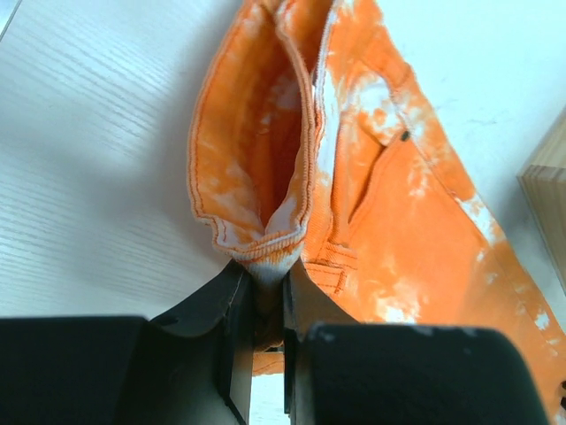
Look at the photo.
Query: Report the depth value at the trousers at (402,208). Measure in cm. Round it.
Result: 28 cm.
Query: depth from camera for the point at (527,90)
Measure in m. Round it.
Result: 0.36 m.
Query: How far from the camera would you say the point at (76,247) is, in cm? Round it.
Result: 19 cm.
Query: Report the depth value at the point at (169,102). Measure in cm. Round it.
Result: 19 cm.
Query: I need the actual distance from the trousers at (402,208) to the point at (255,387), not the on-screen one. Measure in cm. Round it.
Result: 18 cm.
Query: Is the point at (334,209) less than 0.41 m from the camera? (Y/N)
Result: Y.
